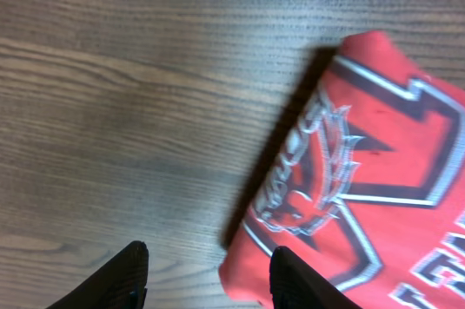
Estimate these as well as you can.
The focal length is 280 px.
depth of the red T-shirt located at (371, 200)
In cm, please. Leave out the unit.
17.1
How far is the red T-shirt located at (371, 200) displaced sideways from the gripper fingers in cm? Leave out the unit. Use signs: + is left.
-9.9
